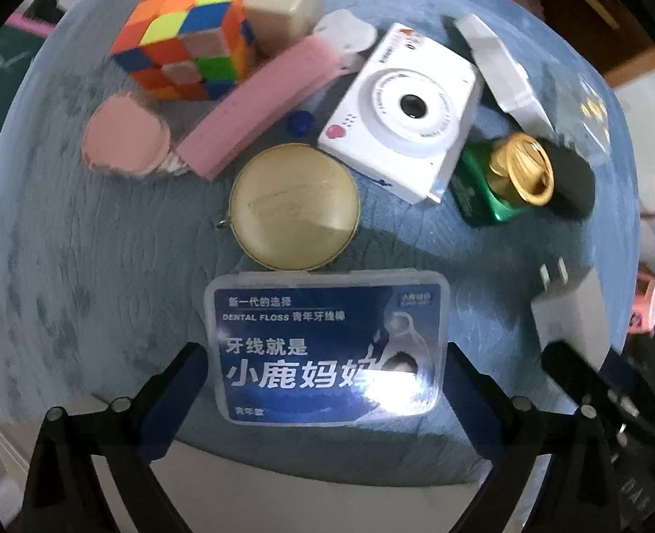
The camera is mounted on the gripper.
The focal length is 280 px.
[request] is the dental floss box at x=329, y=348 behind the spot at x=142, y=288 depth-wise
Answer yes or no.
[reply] No
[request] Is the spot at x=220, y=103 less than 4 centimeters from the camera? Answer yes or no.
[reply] No
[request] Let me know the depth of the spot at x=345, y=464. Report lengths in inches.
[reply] ~4.5 inches
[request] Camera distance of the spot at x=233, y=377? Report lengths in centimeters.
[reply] ~8.0 centimeters
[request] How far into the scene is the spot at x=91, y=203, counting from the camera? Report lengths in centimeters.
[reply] ~10.2 centimeters
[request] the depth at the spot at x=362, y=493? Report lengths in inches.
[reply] ~4.5 inches
